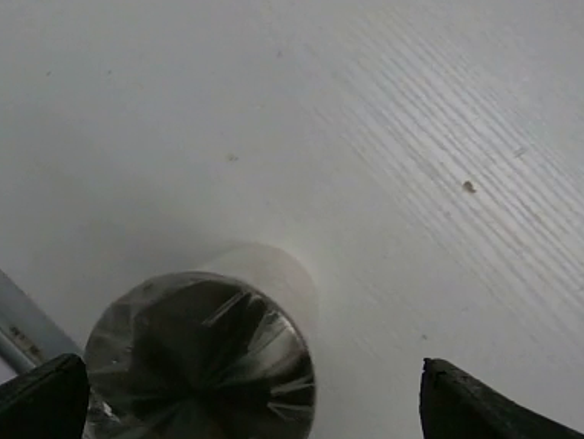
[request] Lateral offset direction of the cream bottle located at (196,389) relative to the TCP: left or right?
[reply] left
